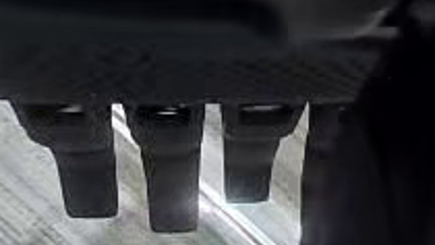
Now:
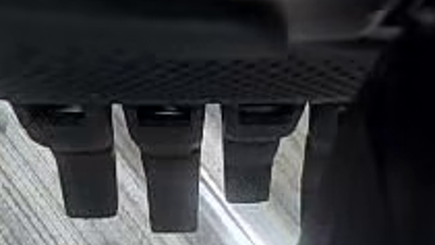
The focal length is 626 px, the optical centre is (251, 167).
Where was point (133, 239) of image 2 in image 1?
hidden
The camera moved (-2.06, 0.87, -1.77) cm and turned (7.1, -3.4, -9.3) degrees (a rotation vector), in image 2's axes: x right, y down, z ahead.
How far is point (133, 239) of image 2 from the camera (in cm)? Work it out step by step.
Same point in image 1: hidden, so can't triangulate
Depth ≈ 62.1 cm
